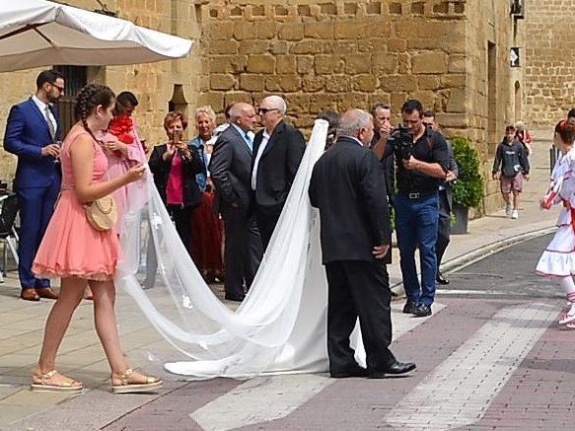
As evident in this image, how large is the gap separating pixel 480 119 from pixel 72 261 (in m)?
15.8

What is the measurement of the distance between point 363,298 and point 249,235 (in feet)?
13.1

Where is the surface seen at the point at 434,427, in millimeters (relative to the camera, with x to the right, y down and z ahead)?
(785, 1133, 7431)

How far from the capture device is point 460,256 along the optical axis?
56.6 ft

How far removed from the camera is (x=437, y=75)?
2178 cm

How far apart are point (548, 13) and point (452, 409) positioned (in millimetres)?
46463

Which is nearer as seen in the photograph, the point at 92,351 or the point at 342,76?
the point at 92,351

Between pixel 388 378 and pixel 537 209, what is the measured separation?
61.0 feet

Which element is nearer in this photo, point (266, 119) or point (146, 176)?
point (146, 176)

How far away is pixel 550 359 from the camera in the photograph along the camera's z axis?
977cm

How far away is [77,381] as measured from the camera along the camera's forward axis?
8827 millimetres

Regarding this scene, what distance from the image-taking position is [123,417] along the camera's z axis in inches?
306

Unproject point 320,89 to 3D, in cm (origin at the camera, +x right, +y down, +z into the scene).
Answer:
(53, -205, 2263)

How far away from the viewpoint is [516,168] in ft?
79.7

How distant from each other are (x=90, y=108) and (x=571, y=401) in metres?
3.35

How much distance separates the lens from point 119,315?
9.37 m

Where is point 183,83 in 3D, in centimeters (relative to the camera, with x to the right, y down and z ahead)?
(-166, -212, 2226)

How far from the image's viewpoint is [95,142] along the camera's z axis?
830cm

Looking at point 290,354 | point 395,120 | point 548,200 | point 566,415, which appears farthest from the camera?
point 395,120

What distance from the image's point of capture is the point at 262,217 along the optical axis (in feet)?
39.7

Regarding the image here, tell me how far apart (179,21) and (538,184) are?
1394 cm

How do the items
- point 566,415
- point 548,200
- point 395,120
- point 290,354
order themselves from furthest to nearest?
1. point 395,120
2. point 548,200
3. point 290,354
4. point 566,415

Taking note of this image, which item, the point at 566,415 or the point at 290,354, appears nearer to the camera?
the point at 566,415
